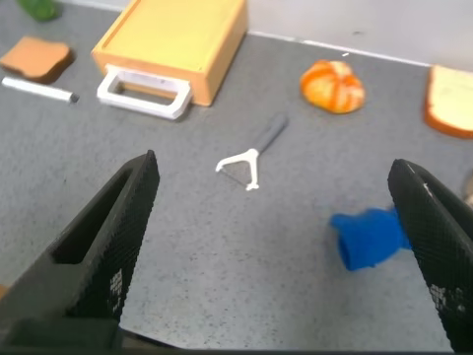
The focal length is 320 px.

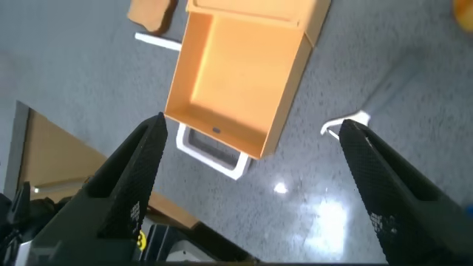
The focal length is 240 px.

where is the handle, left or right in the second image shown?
right
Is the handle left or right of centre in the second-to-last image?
left
